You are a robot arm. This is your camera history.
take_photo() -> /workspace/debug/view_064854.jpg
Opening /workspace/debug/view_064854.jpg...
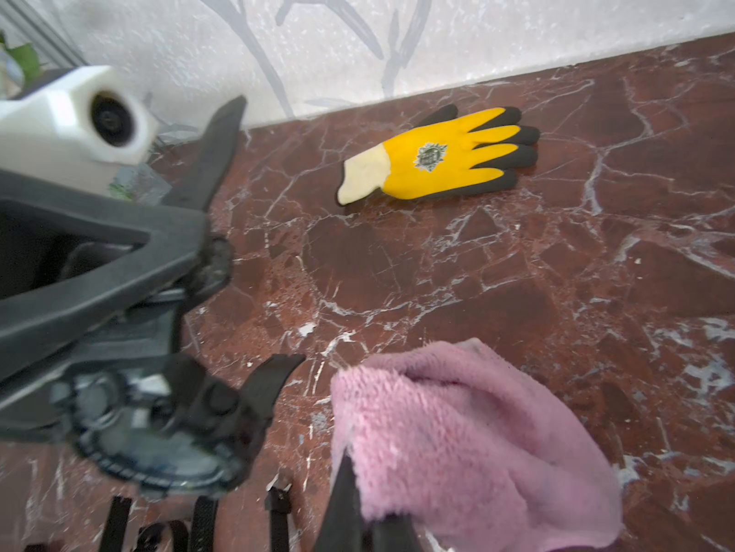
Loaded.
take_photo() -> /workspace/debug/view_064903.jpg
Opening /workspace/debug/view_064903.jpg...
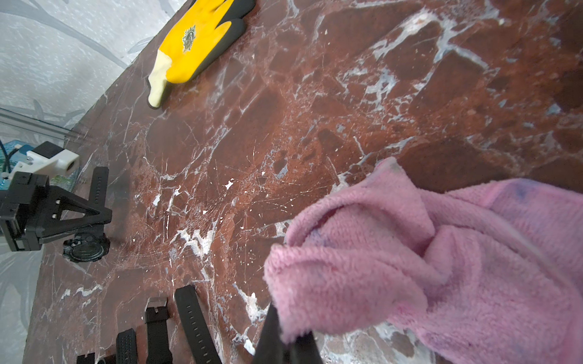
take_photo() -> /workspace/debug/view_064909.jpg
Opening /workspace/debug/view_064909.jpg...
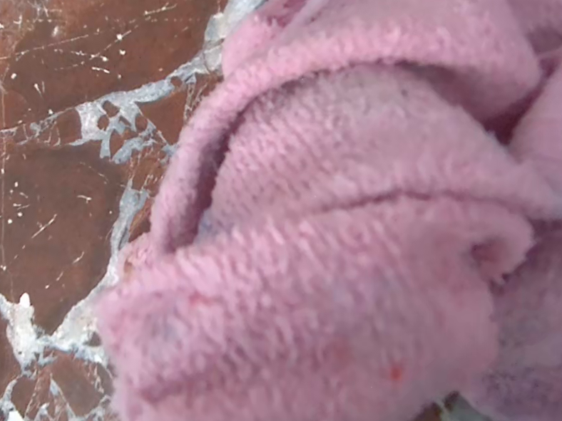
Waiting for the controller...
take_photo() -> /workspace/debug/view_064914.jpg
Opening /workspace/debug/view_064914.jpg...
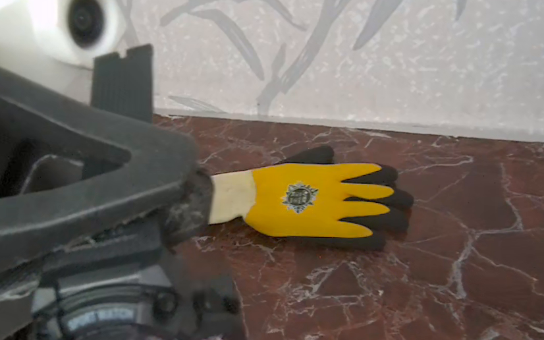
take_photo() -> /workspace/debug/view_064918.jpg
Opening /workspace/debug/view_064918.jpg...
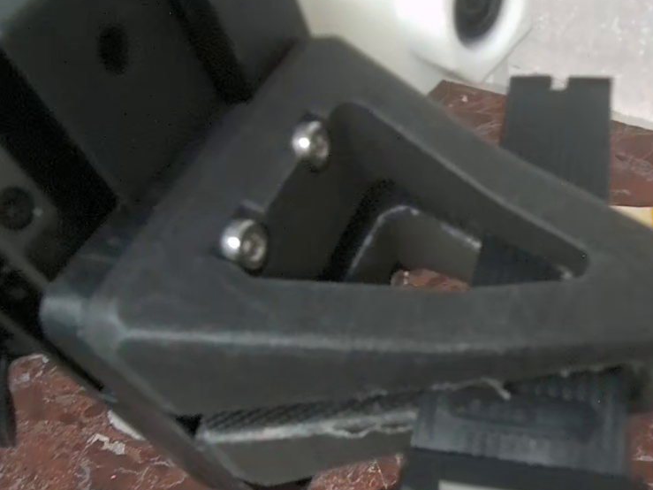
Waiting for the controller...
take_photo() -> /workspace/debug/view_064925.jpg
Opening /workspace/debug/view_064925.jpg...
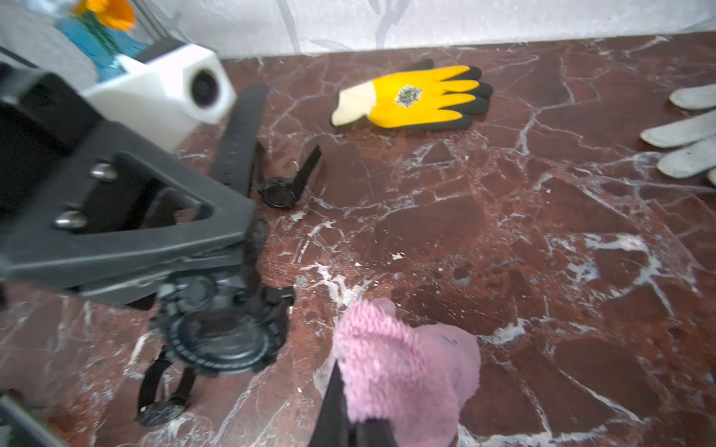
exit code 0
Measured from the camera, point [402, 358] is 7.7 centimeters away.
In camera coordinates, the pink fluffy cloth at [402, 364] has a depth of 7.6 centimeters.
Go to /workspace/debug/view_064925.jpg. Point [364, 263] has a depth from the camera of 31.8 centimeters.
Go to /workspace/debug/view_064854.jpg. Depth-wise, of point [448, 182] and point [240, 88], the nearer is point [448, 182].
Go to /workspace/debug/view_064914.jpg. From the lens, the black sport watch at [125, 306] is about 9.0 centimeters away.
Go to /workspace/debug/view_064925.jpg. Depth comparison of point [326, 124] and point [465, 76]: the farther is point [326, 124].
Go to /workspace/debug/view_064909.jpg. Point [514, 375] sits 12.4 centimeters from the camera.
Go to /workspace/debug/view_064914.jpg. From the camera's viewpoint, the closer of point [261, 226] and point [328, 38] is point [261, 226].
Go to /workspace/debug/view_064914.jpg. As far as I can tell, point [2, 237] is 9.0 centimeters from the camera.
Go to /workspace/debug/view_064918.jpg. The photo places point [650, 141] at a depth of 53.4 centimeters.
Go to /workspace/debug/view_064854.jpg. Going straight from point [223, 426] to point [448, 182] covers 33.9 centimeters.
